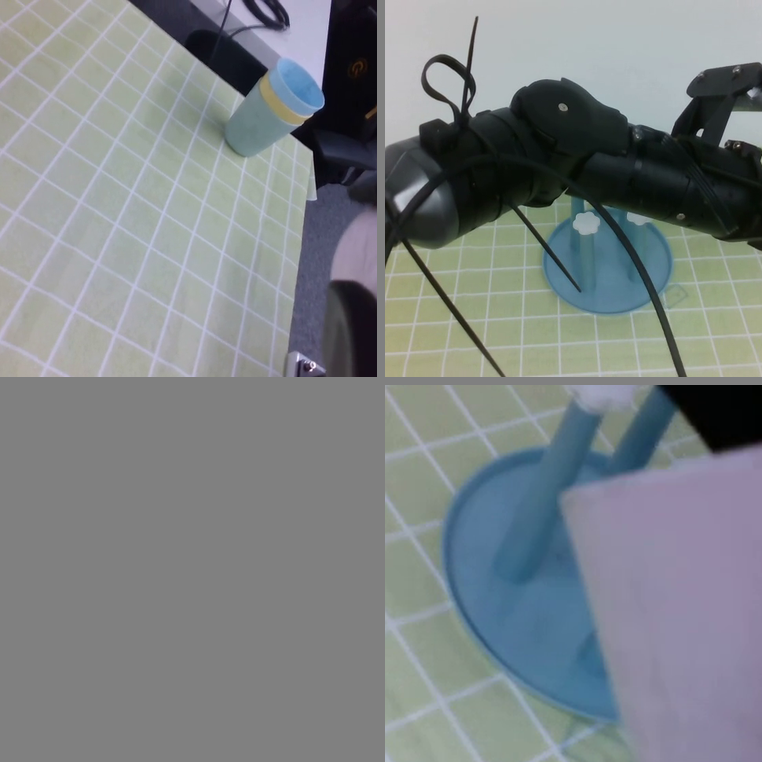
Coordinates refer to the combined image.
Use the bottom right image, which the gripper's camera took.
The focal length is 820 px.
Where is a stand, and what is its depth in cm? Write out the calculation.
Pixel: (512, 619)
Edges: (519, 680), (572, 402)
Apparent span = √((572 - 519)² + (680 - 402)²) = 283 px
Actual span ≈ 14.4 cm
Depth = focal length · actual span / apparent span = 820 · 14.4 / 283 = 41.7 cm
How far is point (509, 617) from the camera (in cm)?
46.3
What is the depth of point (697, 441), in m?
0.587
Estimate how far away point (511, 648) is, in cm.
45.3
